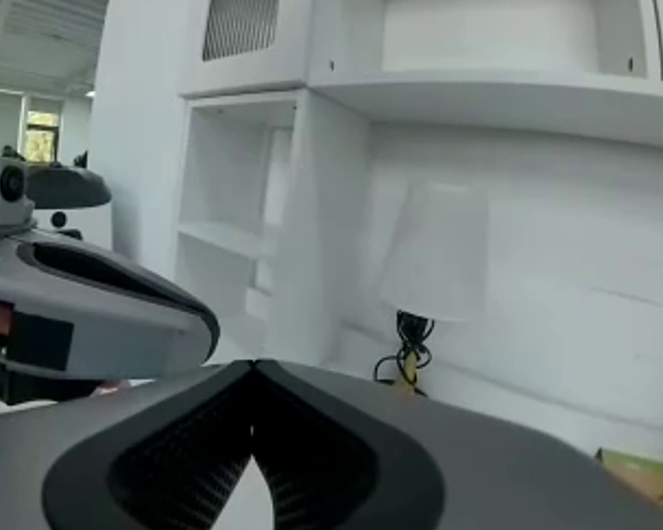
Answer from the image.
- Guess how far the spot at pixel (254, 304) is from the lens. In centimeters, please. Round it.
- 82 centimetres
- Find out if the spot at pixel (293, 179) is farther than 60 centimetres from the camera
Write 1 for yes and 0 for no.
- 0
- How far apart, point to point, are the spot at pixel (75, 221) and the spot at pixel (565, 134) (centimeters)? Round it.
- 127 centimetres
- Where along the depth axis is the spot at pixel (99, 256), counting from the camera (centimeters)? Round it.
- 13 centimetres
